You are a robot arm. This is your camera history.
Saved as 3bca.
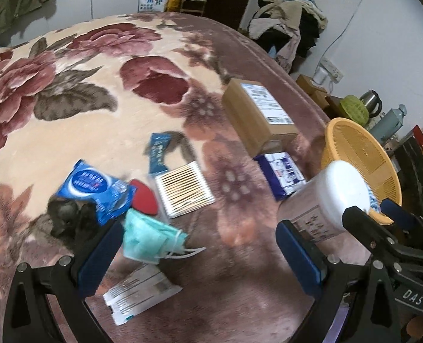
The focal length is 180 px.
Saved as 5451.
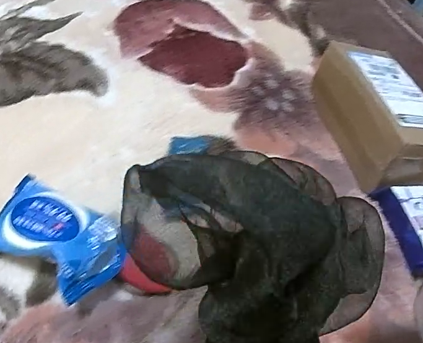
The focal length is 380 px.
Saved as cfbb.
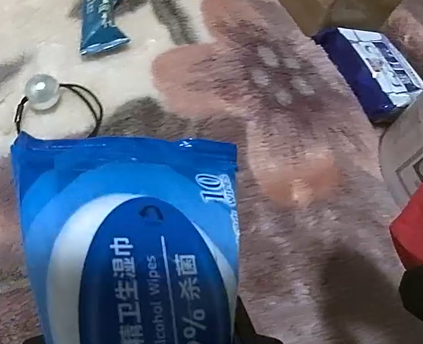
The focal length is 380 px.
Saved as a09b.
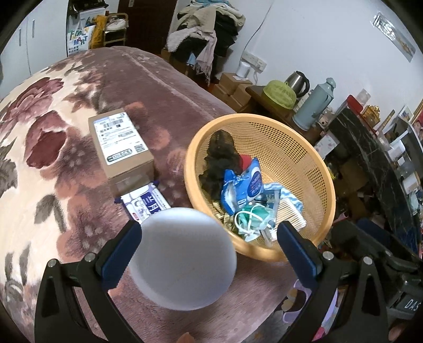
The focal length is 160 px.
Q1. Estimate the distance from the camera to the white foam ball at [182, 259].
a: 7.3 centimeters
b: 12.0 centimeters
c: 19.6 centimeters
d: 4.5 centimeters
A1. b

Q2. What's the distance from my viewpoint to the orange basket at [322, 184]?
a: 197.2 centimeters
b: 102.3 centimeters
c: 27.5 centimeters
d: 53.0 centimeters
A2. c

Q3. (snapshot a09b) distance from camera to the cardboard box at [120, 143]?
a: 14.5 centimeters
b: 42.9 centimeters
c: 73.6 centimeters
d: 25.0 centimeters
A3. d

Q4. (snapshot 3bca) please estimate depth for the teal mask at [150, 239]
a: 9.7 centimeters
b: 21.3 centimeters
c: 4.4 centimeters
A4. b

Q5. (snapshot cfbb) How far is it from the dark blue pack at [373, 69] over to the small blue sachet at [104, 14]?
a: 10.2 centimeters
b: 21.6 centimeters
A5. b

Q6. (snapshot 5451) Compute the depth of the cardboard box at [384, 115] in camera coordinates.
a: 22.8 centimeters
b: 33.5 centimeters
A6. b

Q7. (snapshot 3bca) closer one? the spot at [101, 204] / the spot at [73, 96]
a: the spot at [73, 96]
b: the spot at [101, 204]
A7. b

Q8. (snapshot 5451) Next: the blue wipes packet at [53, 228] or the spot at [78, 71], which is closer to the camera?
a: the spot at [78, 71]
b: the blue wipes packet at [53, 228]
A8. b

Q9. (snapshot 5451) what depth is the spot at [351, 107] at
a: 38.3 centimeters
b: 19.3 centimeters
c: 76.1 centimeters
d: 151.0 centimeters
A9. a

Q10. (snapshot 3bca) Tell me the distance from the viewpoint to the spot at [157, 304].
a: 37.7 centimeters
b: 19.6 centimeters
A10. b

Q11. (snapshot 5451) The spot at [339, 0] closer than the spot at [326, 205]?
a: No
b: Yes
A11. a

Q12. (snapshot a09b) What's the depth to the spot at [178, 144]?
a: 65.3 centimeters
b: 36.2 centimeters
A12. b

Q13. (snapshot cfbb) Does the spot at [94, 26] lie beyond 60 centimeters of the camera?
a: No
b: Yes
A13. a

